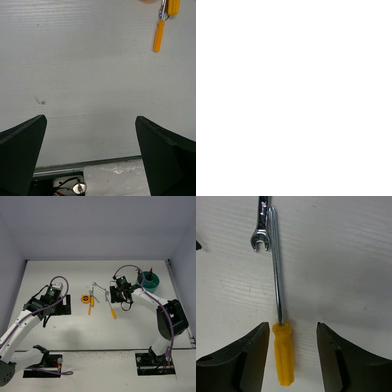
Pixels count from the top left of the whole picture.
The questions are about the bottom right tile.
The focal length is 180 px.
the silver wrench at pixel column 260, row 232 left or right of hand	left
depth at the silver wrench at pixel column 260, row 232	136 millimetres
